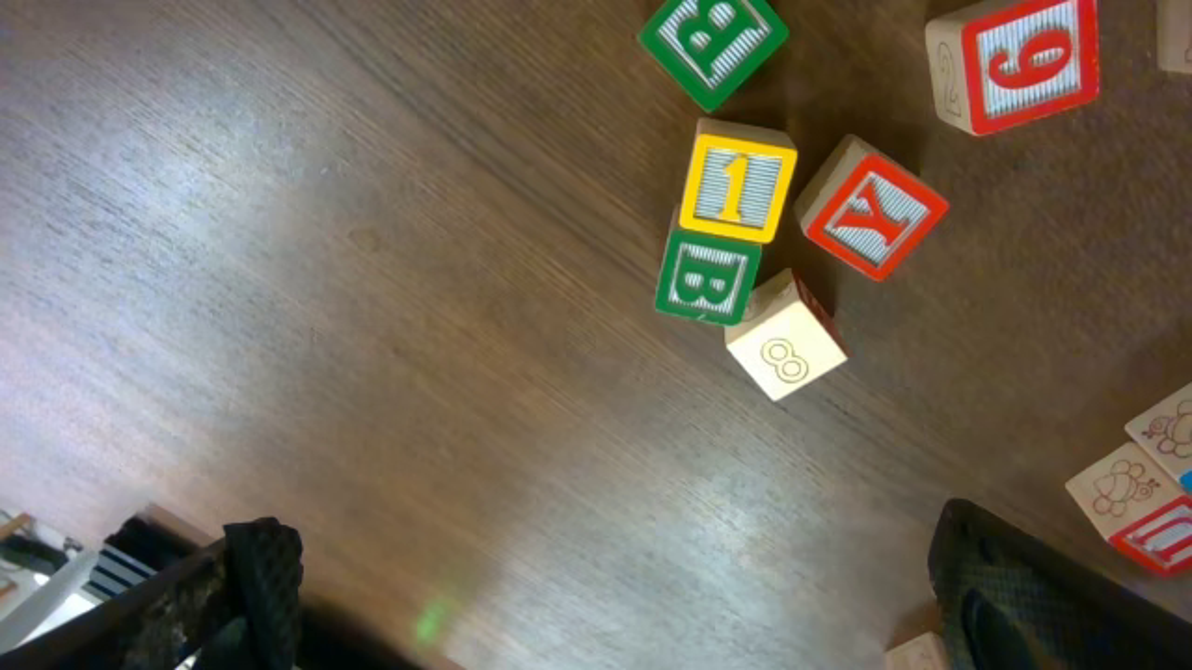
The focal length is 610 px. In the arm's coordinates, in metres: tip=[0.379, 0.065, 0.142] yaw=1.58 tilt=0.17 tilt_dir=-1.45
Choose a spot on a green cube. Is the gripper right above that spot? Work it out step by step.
Green cube: pixel (710, 267)
Going straight down, the gripper lands at: (655, 272)
Gap right in the image ≈ 0.018 m
Gap up in the image ≈ 0.004 m
Image right, in the arm's axes = (cos(yaw), sin(yaw)) = (cos(1.58), sin(1.58)) = (-0.009, 1.000)
Image up, in the arm's axes = (-sin(yaw), cos(yaw)) = (-1.000, -0.009)
Move = gap right × image right + gap up × image up = 0.018 × (-0.009, 1.000) + 0.004 × (-1.000, -0.009) = (-0.004, 0.018) m
New position = tip + move = (0.379, 0.065) + (-0.004, 0.018) = (0.375, 0.083) m
Distance to move = √((-0.004)² + 0.018²) = 0.018 m
Lined up (within 0.02 m)? 0.018 < 0.02, so yes
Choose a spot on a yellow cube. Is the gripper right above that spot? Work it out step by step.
Yellow cube: pixel (742, 157)
Going straight down, the gripper lands at: (655, 272)
Gap right in the image ≈ 0.023 m
Gap up in the image ≈ 0.039 m
Image right, in the arm's axes = (cos(yaw), sin(yaw)) = (cos(1.58), sin(1.58)) = (-0.009, 1.000)
Image up, in the arm's axes = (-sin(yaw), cos(yaw)) = (-1.000, -0.009)
Move = gap right × image right + gap up × image up = 0.023 × (-0.009, 1.000) + 0.039 × (-1.000, -0.009) = (-0.039, 0.023) m
New position = tip + move = (0.379, 0.065) + (-0.039, 0.023) = (0.340, 0.088) m
Distance to move = √((-0.039)² + 0.023²) = 0.045 m
Lined up (within 0.02 m)? 0.045 ≥ 0.02, so no
